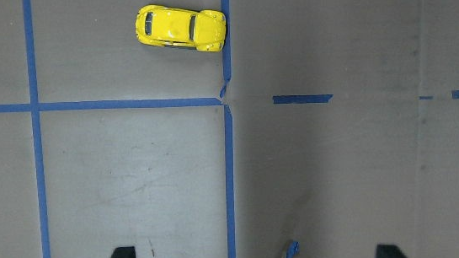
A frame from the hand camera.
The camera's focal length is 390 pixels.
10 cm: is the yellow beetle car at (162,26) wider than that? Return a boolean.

false

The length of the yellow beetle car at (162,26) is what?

10.4 cm

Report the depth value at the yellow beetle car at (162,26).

44.3 cm

